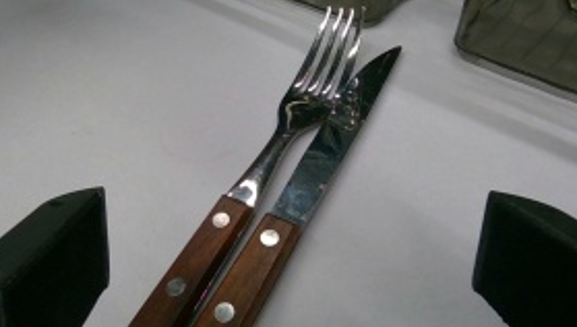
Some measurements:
### how far between the surface at <77, 274> and the knife at pixel <331, 139>
0.116 meters

### Would you say the fork at pixel <294, 119> is behind the surface at <342, 317>, depth-wise, from the camera's view?
Yes

### Seen from the camera, which is farther off, the knife at pixel <331, 139> or the surface at <230, 71>?
The surface at <230, 71>

### between the surface at <406, 307> and the surface at <77, 274> which is further from camera
The surface at <406, 307>

### Say whether the surface at <358, 236> is located less than 0.3 meters from the camera that shot this.
Yes

### What's the distance to the surface at <286, 38> from the camera position?
0.225 meters

### distance from camera to the surface at <205, 313>?
0.126 meters

